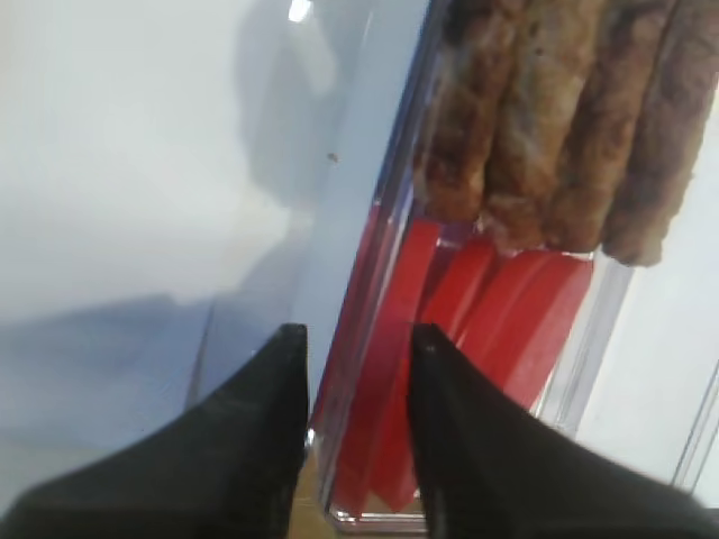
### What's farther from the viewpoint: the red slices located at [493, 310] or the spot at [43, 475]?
the spot at [43, 475]

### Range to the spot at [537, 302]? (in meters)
0.149 metres

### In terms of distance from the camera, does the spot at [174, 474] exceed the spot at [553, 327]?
no

